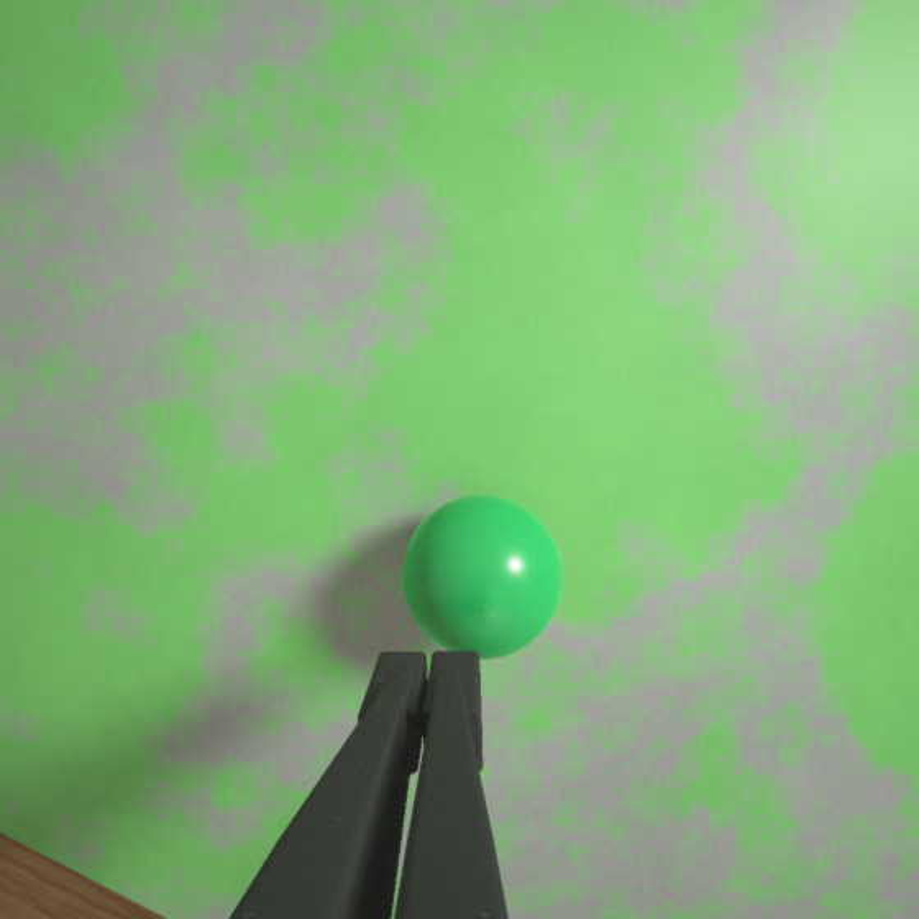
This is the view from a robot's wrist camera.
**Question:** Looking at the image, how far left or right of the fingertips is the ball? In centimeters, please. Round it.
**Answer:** Right: 1 cm

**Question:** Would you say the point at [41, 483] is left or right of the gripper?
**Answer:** Left

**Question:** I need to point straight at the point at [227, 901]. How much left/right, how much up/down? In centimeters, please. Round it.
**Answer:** Left: 7 cm and down: 11 cm

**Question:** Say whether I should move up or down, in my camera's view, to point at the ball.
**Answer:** Up

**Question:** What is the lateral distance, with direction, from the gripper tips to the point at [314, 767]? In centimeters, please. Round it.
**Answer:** Left: 4 cm

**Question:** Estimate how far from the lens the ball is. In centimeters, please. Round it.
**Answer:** Approx. 12 cm

